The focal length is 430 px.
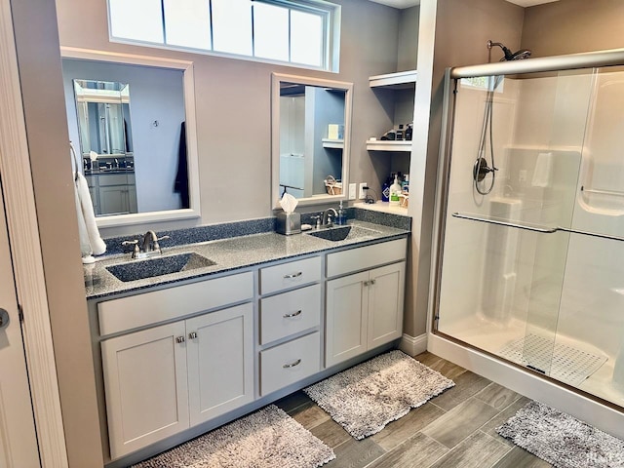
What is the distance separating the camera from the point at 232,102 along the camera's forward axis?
2.58 meters

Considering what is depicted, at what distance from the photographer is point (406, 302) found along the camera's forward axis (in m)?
3.08

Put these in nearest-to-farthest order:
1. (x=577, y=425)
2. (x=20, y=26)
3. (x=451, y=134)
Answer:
(x=20, y=26) → (x=577, y=425) → (x=451, y=134)

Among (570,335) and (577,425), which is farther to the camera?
(570,335)

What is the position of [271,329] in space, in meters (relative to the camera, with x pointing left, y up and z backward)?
(0.22, -0.52, -2.35)

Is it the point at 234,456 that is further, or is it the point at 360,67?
the point at 360,67

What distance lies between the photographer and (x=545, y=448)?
2.19m

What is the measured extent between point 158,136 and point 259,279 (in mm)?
966

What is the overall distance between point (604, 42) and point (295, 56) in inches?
80.8

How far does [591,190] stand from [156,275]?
9.33 ft

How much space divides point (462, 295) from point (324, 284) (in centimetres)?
126

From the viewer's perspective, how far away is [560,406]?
8.12ft

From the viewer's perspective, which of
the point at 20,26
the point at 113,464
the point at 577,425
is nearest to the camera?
the point at 20,26

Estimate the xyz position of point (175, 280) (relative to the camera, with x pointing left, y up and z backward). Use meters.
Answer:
(0.62, -0.21, -1.95)

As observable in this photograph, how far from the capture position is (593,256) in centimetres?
297

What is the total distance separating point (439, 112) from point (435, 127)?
0.10 metres

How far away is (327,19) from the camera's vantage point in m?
3.04

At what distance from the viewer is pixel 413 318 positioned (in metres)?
3.05

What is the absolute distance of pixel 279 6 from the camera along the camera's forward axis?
282 centimetres

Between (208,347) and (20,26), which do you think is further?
(208,347)

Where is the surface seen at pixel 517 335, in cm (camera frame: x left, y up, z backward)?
(-150, -74, -315)

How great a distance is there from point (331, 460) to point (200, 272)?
110 cm

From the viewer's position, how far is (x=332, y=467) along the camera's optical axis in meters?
2.04
